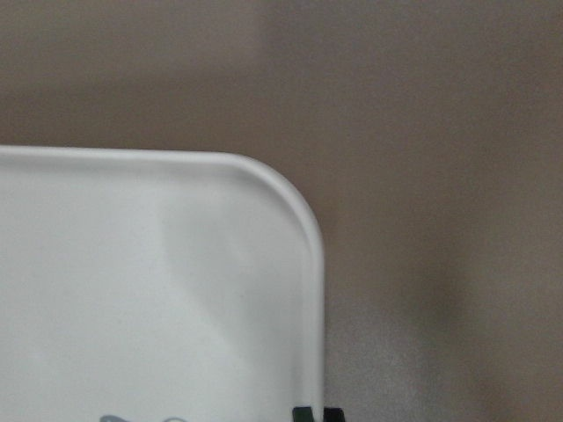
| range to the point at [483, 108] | 7 inches |
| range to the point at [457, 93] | 7 inches |
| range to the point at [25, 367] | 8 inches |
